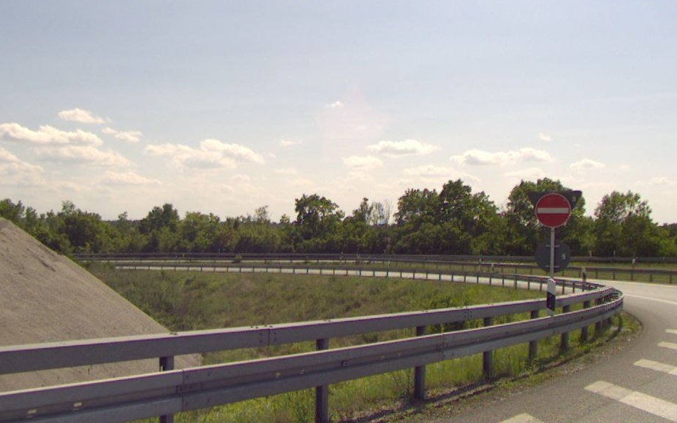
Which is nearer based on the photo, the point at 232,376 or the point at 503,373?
the point at 503,373

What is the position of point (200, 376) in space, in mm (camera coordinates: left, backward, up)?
(7464, -38090, -8607)

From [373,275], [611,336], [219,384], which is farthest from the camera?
[373,275]

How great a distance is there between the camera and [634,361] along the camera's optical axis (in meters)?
11.7

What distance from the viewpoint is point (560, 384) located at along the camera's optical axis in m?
9.51

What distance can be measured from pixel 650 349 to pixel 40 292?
31638mm

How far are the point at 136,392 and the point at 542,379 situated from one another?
28471 millimetres

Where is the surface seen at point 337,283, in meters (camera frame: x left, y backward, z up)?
(0.24, -59.96, -5.75)

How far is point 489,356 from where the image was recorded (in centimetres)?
1045

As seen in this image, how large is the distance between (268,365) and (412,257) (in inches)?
1779

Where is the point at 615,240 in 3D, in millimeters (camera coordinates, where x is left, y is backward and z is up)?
(-28245, -80406, -2990)

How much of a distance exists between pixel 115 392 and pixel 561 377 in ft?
90.1

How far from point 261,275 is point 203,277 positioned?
8.15 m

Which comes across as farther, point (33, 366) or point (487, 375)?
point (33, 366)

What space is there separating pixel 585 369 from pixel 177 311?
56.8 meters

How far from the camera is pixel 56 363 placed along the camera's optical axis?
105 ft

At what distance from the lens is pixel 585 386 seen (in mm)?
9418

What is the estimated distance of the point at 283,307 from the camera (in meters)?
60.4

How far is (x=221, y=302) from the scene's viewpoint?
219ft

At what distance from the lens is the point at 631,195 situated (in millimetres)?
81470

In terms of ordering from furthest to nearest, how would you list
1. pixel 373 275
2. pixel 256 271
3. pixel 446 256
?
pixel 446 256
pixel 256 271
pixel 373 275

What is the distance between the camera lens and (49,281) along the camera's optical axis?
38533 millimetres

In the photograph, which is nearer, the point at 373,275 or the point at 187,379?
the point at 187,379
